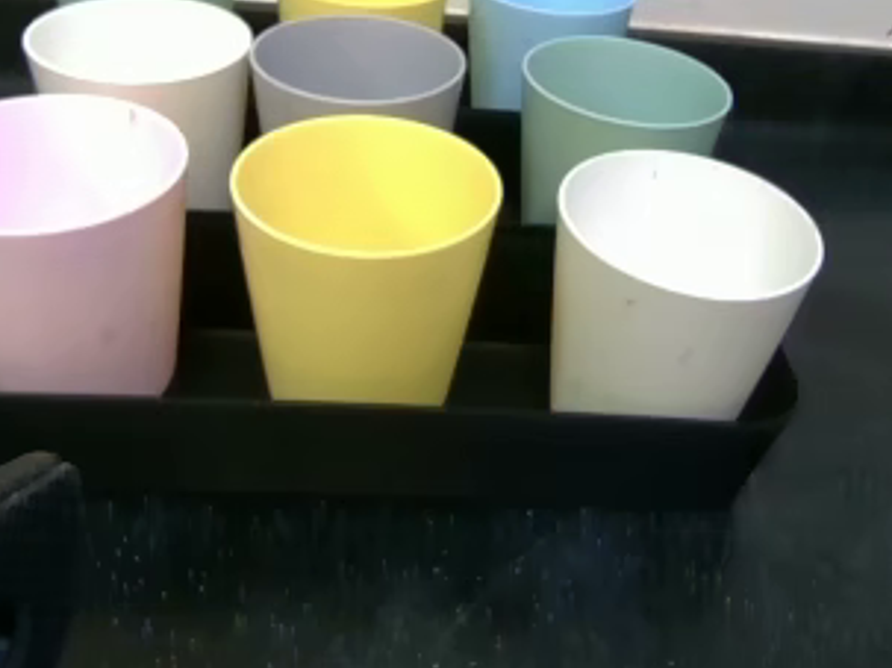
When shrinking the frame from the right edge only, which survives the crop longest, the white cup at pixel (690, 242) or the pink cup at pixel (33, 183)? The pink cup
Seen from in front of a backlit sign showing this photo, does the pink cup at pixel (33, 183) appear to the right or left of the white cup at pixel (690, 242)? Left
